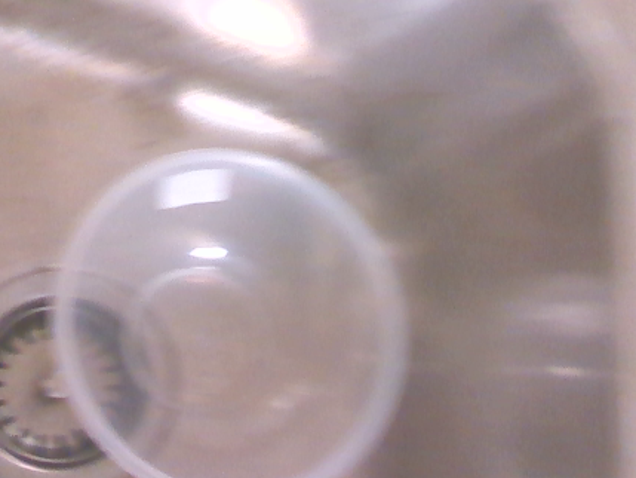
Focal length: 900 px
Could you work out the distance between point x=586, y=321 and point x=248, y=239?
A. 17.6cm
B. 38.4cm
Answer: A
Checking: how far is the slotted drain near x=49, y=383 from point x=58, y=33?
A. 18.2cm
B. 12.0cm
Answer: A
If I'm looking through this camera, how far away is point x=58, y=33?
A. 15.0cm
B. 26.6cm
C. 47.0cm
D. 83.3cm
Answer: C
How much distance separates the camera from the slotted drain near x=49, y=383?
A. 62.1cm
B. 30.6cm
C. 43.6cm
Answer: C
i need the depth for point x=586, y=321
A. 38.7cm
B. 20.3cm
C. 73.9cm
D. 141.0cm
Answer: A
How far is point x=45, y=251 from me, looking through this camera?
A. 44.7cm
B. 85.5cm
C. 163.9cm
Answer: A
